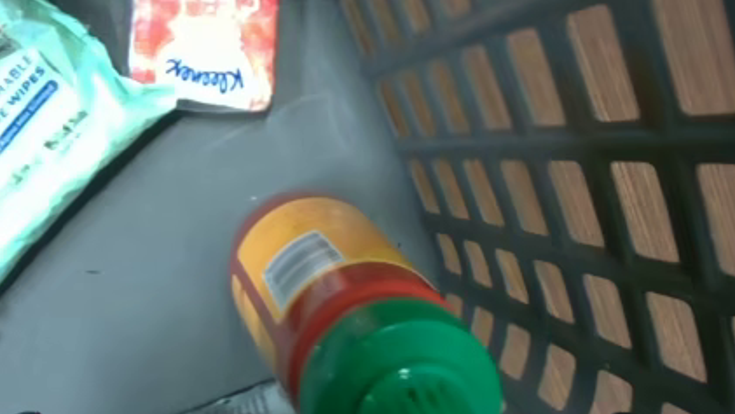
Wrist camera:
- Check if the spot at <329, 193> is closer to camera than the spot at <540, 102>. Write 1 for yes and 0 for no.
- 0
- I'm trying to figure out if the spot at <58, 367> or the spot at <381, 346> is closer to the camera. Which? Tell me briefly.
- Going with the spot at <381, 346>.
- Compare the depth of the spot at <728, 303> and the spot at <157, 299>. Which is farther? Answer in a sentence.
- The spot at <157, 299>, it's more distant.
- Tell me how far into the scene the spot at <519, 306> sits, measured from the camera. No need to be exact. Tell me briefly.
- Maybe 207 mm.
